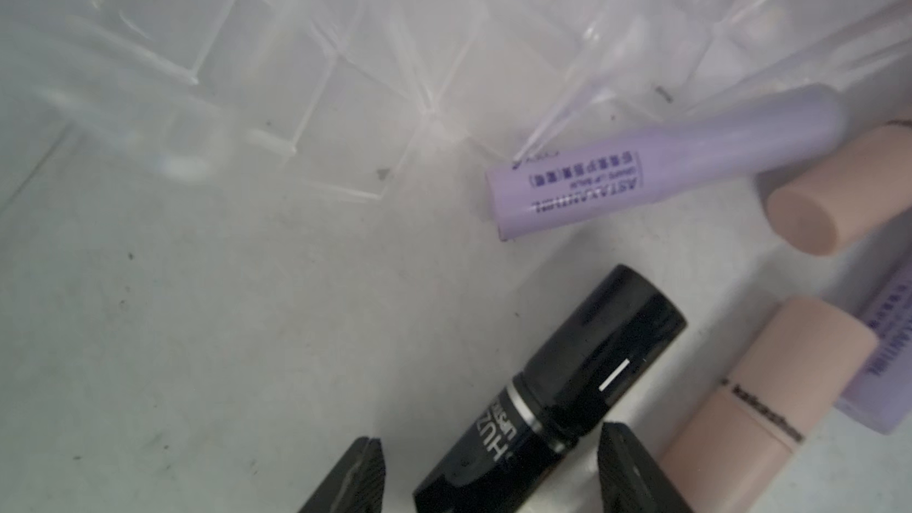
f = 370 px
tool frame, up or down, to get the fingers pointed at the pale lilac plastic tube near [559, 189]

up

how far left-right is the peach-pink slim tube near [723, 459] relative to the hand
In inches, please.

right: 2.2

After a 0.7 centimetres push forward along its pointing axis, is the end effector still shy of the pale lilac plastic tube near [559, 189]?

Yes.

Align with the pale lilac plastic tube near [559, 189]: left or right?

right

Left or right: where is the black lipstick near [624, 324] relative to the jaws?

right

